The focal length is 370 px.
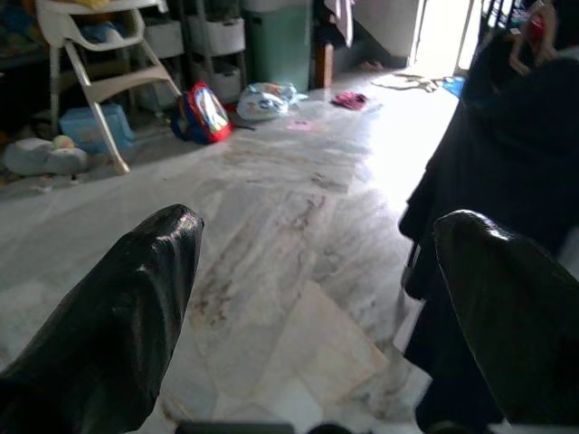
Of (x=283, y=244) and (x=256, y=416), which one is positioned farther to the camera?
(x=283, y=244)

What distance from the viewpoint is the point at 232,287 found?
40.30 inches

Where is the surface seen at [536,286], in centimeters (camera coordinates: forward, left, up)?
(6.5, -4.4, -1.3)

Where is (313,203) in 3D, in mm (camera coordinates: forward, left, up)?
(1322, -89, 36)

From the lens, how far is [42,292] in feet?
3.368

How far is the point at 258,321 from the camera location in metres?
0.934

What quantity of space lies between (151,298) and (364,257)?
1076mm

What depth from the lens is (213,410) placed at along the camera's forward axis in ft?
2.527

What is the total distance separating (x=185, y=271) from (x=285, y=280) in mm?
966

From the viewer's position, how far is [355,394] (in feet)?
2.591

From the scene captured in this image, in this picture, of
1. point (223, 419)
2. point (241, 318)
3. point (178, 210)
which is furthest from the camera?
point (241, 318)

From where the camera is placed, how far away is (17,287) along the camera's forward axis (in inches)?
41.18

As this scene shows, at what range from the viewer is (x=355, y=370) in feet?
2.723

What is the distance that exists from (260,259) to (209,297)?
19.0 cm

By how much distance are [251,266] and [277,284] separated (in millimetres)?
106

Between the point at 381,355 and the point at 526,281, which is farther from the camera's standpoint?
the point at 381,355

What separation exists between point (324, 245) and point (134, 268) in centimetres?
109.5

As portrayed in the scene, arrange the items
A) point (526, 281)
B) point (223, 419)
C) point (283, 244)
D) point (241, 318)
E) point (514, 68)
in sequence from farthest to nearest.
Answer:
1. point (283, 244)
2. point (241, 318)
3. point (223, 419)
4. point (514, 68)
5. point (526, 281)

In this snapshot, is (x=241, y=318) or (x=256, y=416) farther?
(x=241, y=318)

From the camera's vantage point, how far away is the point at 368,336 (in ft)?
2.935

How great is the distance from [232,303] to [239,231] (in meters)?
0.296

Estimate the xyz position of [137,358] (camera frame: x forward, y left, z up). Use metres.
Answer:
(0.064, 0.027, -0.025)

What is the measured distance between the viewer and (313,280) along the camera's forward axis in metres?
1.037
